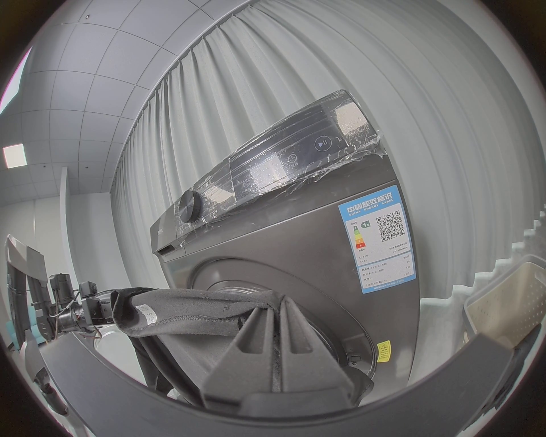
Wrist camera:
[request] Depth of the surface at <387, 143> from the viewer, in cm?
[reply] 56.4 cm.
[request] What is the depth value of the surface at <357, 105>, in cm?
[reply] 12.5 cm.
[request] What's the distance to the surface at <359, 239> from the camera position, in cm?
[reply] 14.6 cm.
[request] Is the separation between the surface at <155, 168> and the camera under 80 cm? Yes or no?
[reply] No.
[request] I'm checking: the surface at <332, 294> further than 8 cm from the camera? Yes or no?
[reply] Yes.
